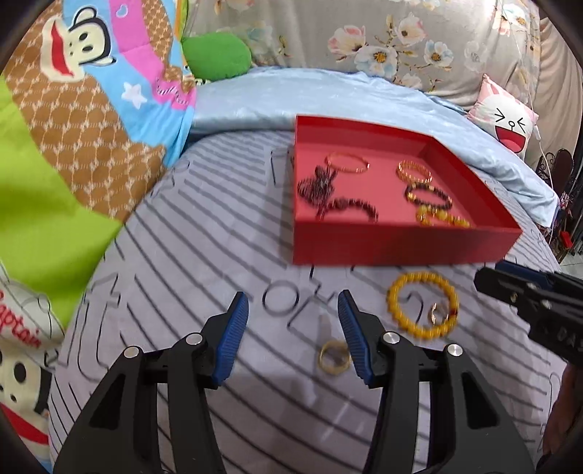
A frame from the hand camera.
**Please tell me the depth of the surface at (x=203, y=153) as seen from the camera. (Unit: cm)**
30.4 cm.

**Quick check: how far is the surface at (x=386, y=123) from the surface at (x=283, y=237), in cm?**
33.1 cm.

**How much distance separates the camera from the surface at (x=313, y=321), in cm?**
14.2 cm.

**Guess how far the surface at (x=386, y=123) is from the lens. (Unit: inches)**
14.2 in.

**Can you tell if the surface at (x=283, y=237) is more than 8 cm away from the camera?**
Yes.

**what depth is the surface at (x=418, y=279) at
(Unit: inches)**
6.4 in.

